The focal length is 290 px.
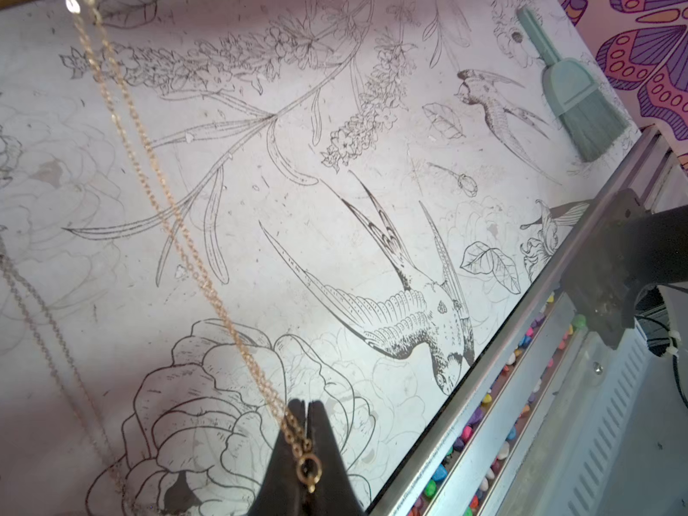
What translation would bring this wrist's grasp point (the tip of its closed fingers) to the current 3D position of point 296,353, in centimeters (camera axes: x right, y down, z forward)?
(-1.6, 0.1, 6.6)

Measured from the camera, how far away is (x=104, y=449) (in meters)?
0.113

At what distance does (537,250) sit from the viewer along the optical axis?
289 mm

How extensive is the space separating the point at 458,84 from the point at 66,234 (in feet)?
1.095

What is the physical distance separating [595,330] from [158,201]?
0.365 metres

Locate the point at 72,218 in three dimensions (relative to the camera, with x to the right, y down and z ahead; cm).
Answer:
(-13.1, -1.8, 12.3)

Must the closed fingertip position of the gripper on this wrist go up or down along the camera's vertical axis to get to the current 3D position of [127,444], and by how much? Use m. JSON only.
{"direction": "down", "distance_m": 0.028}

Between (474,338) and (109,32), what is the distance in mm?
301

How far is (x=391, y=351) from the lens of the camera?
192mm

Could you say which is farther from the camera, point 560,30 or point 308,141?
point 560,30

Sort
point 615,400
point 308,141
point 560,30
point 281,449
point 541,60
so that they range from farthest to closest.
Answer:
point 560,30 → point 541,60 → point 615,400 → point 308,141 → point 281,449

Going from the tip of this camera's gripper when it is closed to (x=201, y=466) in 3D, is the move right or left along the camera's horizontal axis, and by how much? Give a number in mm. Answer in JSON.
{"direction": "left", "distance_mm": 54}

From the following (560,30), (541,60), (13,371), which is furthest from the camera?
(560,30)

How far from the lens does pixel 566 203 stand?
1.093ft

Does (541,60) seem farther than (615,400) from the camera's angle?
Yes

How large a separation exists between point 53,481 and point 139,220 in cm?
10.9

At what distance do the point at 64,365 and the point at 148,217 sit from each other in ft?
0.236

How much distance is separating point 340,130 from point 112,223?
15.7 centimetres

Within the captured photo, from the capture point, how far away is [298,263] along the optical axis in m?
0.174

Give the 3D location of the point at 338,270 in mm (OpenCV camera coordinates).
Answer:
(-5, 7, 186)

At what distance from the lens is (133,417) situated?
12.0cm

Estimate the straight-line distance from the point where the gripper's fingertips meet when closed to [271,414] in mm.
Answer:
65

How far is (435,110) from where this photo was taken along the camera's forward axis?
0.888ft

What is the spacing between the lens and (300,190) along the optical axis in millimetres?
187

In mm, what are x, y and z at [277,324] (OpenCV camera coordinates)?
(-38, 35, 160)

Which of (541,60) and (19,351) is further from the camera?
(541,60)

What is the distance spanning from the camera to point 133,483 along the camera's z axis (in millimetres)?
115
